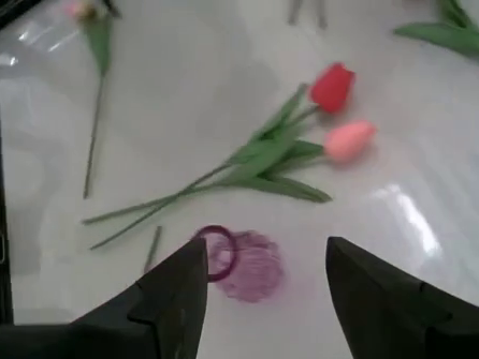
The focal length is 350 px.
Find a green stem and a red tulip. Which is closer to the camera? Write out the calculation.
Green stem: pixel (223, 166), depth ≈ 37.5 cm
Red tulip: pixel (331, 87), depth ≈ 32.2 cm
Compare the depths: 32.2 < 37.5
Closer to the camera: red tulip
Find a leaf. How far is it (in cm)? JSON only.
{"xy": [472, 43], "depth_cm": 30.5}
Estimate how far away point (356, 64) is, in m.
0.35
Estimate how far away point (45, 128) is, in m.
0.51
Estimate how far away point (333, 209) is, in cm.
31.9
